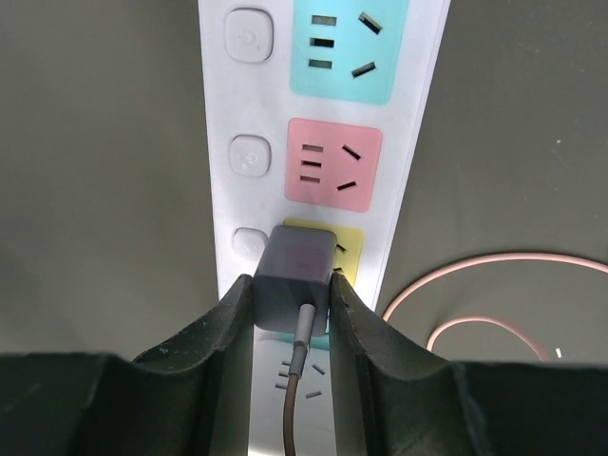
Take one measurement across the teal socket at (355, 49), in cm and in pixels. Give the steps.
Actual size ≈ 3.3 cm
Endpoints: (293, 46), (399, 52)
Size in pixels = √((399 − 293)² + (52 − 46)²) = 106 px
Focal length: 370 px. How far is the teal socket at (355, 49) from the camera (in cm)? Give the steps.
Distance = focal length × actual size ÷ size in pixels = 370 × 3.3 ÷ 106 = 11.5 cm
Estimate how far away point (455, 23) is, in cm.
13.2
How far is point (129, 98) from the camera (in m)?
0.172
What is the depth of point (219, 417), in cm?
6.4
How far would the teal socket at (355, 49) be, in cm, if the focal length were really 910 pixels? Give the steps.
Distance = focal length × actual size ÷ size in pixels = 910 × 3.3 ÷ 106 = 28.3 cm
